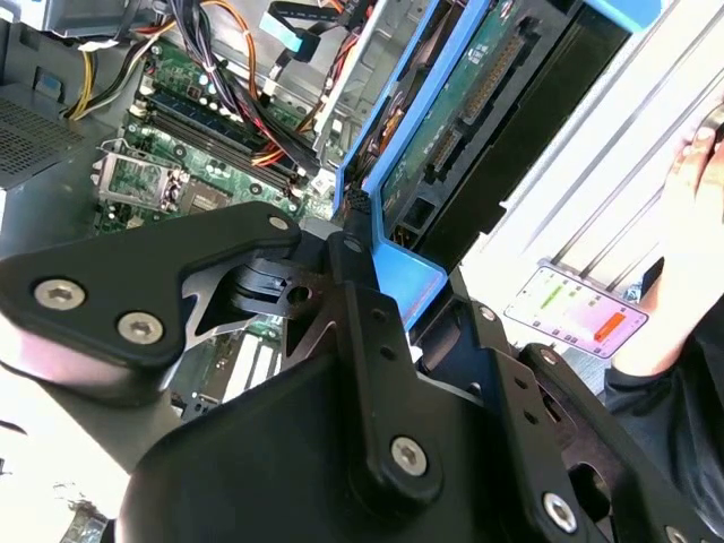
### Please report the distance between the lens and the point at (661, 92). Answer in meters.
0.395 m.

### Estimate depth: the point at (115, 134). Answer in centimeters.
40.8 cm.

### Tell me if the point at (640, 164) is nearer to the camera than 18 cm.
No.

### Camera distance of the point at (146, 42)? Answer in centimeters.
35.2 cm.

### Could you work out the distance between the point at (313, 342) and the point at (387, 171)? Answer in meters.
0.080 m.

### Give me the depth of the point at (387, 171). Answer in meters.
0.157 m.

